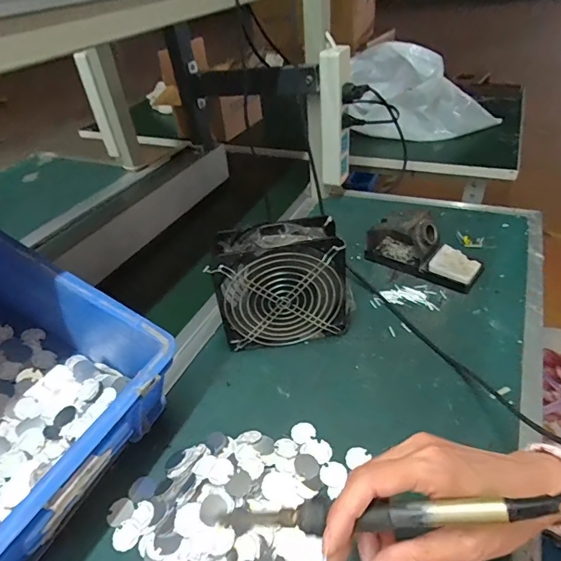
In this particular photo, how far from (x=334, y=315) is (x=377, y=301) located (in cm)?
9.6

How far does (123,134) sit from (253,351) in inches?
26.84

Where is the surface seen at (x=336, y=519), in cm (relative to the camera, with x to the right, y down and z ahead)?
(3.1, 13.5, 23.5)

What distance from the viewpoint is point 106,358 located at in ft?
1.520

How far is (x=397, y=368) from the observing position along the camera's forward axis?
1.599 feet

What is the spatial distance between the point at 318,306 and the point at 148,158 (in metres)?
0.819

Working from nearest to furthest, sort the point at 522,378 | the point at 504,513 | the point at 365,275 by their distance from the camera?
the point at 504,513, the point at 522,378, the point at 365,275

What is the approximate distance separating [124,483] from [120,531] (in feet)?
0.149

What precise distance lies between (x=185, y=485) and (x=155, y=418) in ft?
0.297

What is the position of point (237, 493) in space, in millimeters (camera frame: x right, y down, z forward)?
(-39, 193, 378)

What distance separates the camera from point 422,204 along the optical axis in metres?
0.769

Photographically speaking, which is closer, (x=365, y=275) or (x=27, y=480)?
(x=27, y=480)

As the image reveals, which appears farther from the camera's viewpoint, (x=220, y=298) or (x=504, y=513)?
(x=220, y=298)

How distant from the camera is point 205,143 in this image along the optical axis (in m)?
0.792

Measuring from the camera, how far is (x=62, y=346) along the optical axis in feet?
1.596

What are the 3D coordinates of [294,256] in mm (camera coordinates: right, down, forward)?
(15, -26, 448)

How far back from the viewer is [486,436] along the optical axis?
1.380 ft

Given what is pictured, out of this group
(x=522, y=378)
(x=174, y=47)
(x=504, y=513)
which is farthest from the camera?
(x=174, y=47)

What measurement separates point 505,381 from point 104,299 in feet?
1.414

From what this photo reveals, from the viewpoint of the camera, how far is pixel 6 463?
38.8cm

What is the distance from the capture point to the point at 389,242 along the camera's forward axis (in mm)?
670

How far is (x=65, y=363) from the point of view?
47.6cm

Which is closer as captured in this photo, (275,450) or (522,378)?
(275,450)
